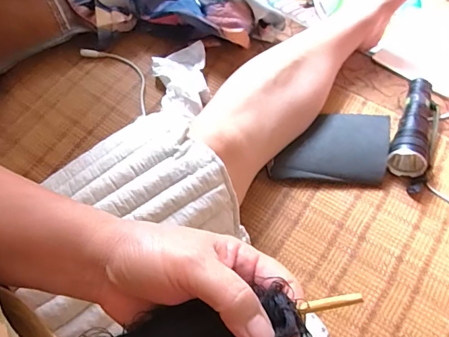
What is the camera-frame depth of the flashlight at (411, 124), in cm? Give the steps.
Opposite edges: (426, 80), (404, 177)
Physical span parallel to the image plane ≈ 13.4 cm
Apparent span = √((426 − 404)² + (177 − 80)²) = 99 px
Focal length ≈ 410 px
Distance = focal length × physical span / apparent span = 410 × 13.4 / 99 = 55.5 cm
